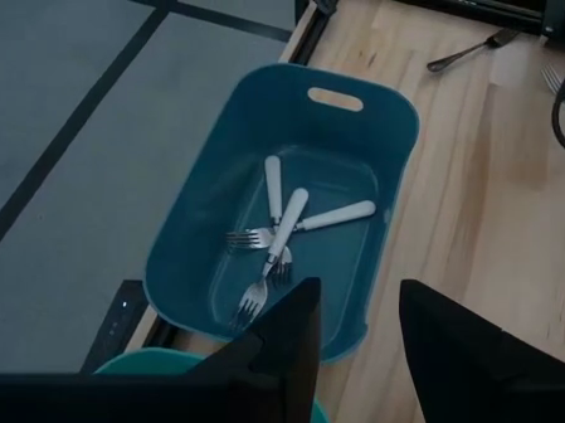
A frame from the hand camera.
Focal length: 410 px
Operator: side-to-side offset of the teal bin at (154, 360) from fingertips
Robot: For the teal bin at (154, 360): 143 millimeters to the left.
Operator: Fingertips to the handle at (360, 209): how far?
Robot: The handle at (360, 209) is 360 millimeters away.
Operator: How far does the arm still need to advance before the fingertips are even with the blue bin at (341, 146)?
Robot: Around 403 millimeters to go.
